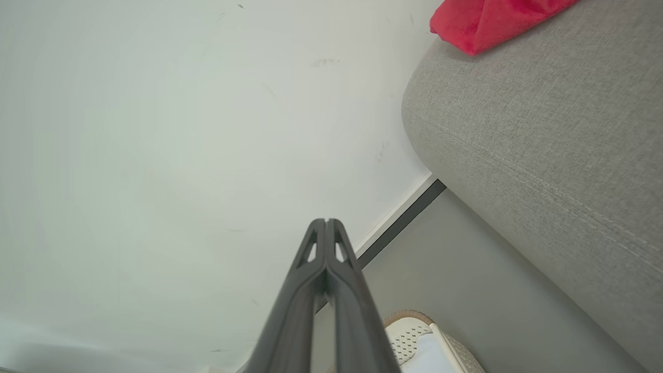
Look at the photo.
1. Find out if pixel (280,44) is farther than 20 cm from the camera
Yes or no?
yes
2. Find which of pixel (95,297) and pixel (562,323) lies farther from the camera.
Pixel (95,297) is farther.
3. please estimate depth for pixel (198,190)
It's about 58.7 cm away.
